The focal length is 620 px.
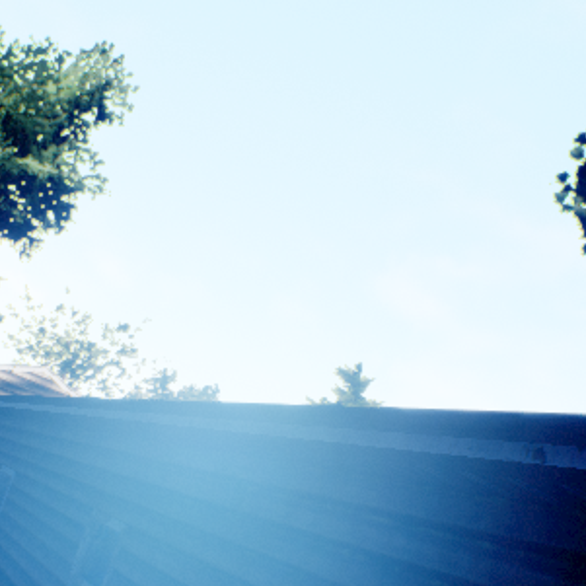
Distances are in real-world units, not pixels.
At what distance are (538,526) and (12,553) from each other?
8.00 meters

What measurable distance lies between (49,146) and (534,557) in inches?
1479

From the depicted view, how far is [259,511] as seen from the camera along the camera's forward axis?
14.9 ft

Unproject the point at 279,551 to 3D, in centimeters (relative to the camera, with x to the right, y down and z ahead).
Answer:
(-9, 182, 416)

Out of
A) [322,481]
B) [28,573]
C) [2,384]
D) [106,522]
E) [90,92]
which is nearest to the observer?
[322,481]

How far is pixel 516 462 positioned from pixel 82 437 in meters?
7.41

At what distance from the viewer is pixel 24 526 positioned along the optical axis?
8.43 metres

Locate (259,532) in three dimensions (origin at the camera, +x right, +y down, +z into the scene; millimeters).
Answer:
(-239, 1779, 4418)

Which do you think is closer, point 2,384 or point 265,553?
point 265,553

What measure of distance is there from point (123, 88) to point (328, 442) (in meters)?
38.7

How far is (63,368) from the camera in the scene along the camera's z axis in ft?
232

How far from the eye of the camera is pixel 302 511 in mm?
4189

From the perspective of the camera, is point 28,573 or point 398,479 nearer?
point 398,479

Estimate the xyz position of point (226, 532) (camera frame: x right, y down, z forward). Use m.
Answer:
(-0.52, 1.91, 4.72)

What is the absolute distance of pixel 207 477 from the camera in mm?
5304

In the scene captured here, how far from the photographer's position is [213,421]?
3225 millimetres

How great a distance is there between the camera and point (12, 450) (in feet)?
35.0

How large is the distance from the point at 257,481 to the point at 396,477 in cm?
146

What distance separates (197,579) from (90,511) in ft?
8.97

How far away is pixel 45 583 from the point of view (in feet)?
22.8

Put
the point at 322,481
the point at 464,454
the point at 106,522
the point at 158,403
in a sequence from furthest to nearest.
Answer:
the point at 106,522 > the point at 322,481 > the point at 158,403 > the point at 464,454

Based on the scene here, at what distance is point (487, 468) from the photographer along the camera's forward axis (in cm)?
201
